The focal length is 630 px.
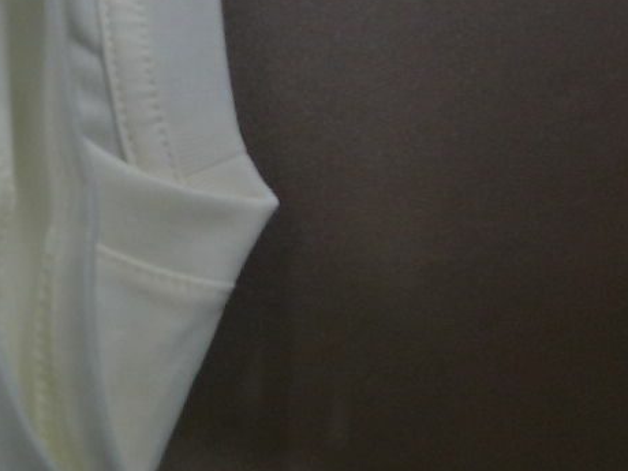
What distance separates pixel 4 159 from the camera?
138 mm

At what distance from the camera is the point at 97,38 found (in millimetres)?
143

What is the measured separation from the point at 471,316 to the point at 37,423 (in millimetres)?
112

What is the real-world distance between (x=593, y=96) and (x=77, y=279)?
0.147 m

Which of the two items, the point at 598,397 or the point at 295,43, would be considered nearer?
the point at 295,43

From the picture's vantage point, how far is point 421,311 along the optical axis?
169 millimetres

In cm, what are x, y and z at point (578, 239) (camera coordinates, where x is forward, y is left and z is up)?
(18.2, -7.4, -0.1)

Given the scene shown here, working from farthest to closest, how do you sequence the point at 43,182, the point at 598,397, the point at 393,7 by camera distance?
the point at 598,397, the point at 393,7, the point at 43,182

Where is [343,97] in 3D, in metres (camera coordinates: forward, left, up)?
(0.160, -0.007, 0.035)

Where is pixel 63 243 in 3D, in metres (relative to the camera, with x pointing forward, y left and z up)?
(0.141, 0.057, -0.002)

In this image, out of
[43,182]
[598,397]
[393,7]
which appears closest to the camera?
[43,182]

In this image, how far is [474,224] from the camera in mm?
172

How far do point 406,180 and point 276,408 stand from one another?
2.65 inches

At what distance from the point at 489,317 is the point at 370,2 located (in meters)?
0.089

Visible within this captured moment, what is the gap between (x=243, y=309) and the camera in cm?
15.5

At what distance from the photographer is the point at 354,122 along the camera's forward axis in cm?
16.2

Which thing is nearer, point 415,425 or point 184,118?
point 184,118

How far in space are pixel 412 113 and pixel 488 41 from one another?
0.029 metres

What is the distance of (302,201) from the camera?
0.158m

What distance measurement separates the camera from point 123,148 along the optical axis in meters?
0.145

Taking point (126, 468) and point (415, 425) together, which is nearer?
point (126, 468)

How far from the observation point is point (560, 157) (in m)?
0.179
